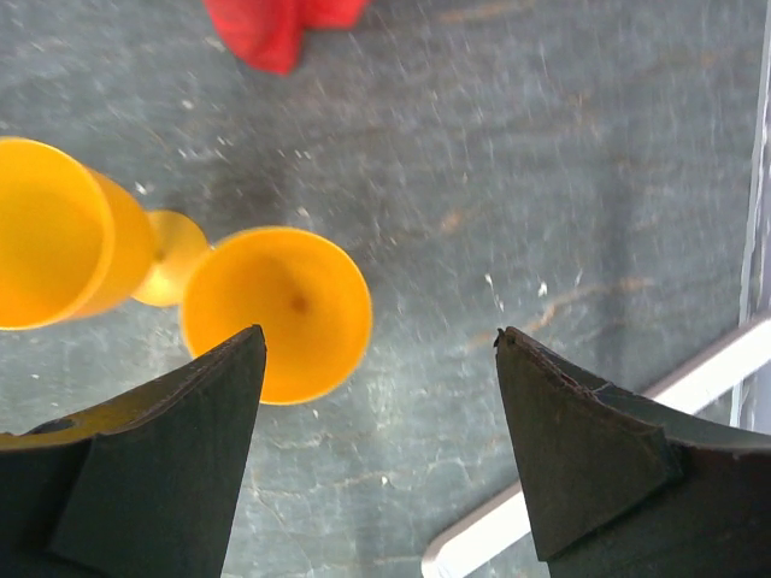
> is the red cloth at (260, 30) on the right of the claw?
No
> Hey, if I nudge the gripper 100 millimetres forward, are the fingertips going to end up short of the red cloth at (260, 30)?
Yes
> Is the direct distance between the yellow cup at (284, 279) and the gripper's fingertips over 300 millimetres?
No
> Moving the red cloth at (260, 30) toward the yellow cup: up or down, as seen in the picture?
down
